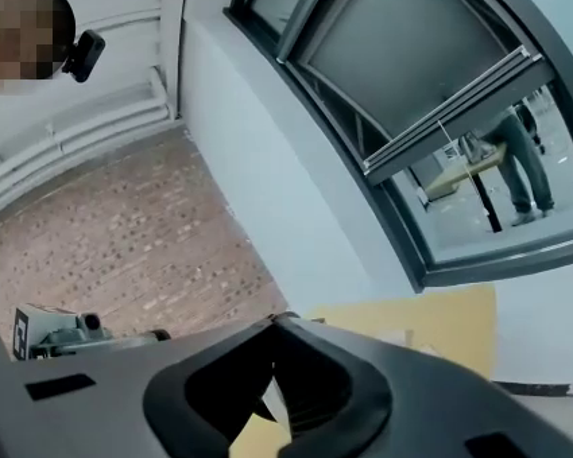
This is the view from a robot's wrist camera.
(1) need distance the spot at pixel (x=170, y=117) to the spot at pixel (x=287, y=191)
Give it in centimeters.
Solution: ~153.9 cm
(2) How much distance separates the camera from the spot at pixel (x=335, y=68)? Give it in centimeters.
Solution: The camera is 94.0 cm from the spot at pixel (x=335, y=68).
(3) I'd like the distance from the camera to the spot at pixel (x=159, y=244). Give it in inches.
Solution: I'd estimate 58.6 in.
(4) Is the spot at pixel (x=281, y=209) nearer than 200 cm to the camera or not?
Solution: Yep.
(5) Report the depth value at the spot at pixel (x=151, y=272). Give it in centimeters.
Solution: Around 141.3 cm.
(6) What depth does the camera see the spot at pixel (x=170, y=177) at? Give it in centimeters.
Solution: The camera is 164.7 cm from the spot at pixel (x=170, y=177).
